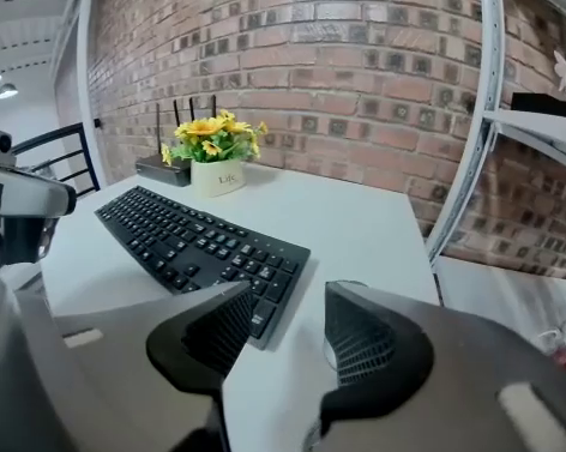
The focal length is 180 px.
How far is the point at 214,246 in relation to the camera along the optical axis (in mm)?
229

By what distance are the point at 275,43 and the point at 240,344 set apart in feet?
1.992

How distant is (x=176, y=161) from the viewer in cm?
44.9

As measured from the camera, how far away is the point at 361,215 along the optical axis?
0.353 metres

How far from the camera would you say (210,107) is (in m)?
0.530

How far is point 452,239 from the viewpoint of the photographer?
1.371 feet

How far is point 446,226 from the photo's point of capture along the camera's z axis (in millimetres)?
367

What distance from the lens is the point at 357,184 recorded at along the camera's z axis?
47.1cm

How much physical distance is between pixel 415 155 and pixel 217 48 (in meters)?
0.680

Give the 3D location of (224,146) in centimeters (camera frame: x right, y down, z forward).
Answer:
(-12.2, -16.1, 34.2)

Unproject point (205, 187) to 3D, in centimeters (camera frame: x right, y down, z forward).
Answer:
(-17.3, -8.2, 37.9)

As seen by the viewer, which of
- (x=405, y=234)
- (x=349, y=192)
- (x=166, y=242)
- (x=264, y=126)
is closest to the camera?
(x=166, y=242)

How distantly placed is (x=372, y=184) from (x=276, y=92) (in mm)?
374

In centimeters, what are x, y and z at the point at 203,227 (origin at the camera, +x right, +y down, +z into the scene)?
(-11.7, 0.4, 25.6)

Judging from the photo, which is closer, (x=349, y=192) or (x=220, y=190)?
(x=220, y=190)

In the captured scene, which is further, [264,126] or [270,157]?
[270,157]

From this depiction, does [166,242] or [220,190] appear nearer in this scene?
[166,242]

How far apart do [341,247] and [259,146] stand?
42.1 cm

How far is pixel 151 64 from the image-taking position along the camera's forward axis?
51.8 cm

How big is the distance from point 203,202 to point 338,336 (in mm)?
360

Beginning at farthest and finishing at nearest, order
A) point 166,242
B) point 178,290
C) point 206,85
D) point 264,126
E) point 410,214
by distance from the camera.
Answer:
1. point 206,85
2. point 264,126
3. point 410,214
4. point 166,242
5. point 178,290

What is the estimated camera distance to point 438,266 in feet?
1.373

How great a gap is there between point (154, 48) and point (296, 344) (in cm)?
110.4
